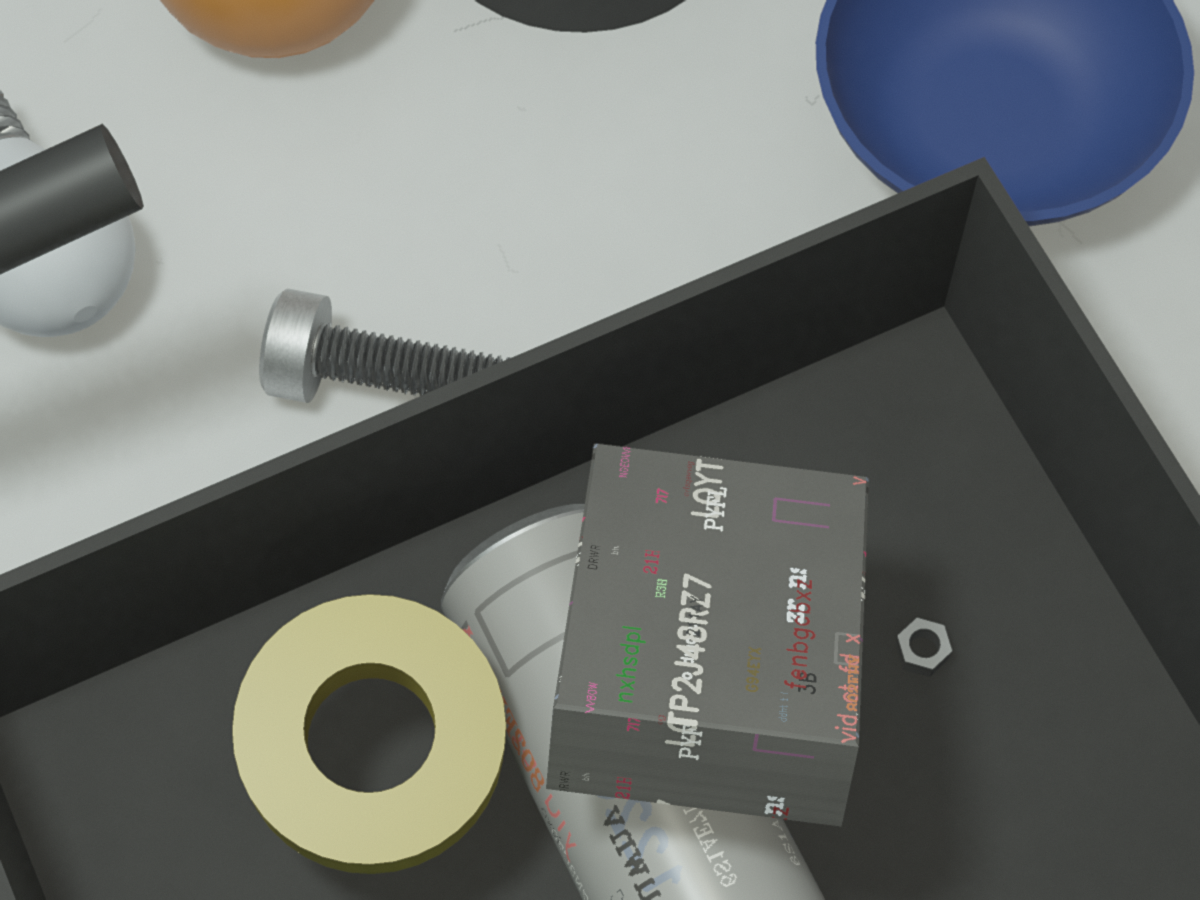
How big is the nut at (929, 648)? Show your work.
True size: about 1.4 cm
Opposite edges: (896, 640), (949, 654)
Apparent size = sqrt((949 - 896)^2 + (654 - 640)^2) = 55 px
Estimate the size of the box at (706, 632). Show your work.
True size: about 6.7 cm
Opposite edges: (567, 615), (861, 652)
Apparent size = sqrt((861 - 567)^2 + (652 - 615)^2) = 296 px
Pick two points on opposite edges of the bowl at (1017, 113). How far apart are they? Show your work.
True size: about 10.1 cm
Opposite edges: (830, 113), (1186, 113)
Apparent size = 1186 - 830 = 356 px
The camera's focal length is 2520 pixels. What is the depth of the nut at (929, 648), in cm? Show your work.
Distance = focal length * true size / apparent size = 2520 * 1.4 / 55 = 64.1 cm
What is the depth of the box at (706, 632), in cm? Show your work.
Distance = focal length * true size / apparent size = 2520 * 6.7 / 296 = 57.0 cm
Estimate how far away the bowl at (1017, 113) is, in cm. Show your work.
Distance = focal length * true size / apparent size = 2520 * 10.1 / 356 = 71.5 cm
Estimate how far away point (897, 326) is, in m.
0.716
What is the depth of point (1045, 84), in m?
0.750
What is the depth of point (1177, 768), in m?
0.661
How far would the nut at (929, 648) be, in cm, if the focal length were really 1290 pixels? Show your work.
Distance = focal length * true size / apparent size = 1290 * 1.4 / 55 = 32.8 cm
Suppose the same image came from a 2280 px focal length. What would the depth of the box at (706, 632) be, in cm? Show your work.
Distance = focal length * true size / apparent size = 2280 * 6.7 / 296 = 51.6 cm
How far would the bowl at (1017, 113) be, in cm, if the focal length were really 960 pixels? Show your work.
Distance = focal length * true size / apparent size = 960 * 10.1 / 356 = 27.2 cm
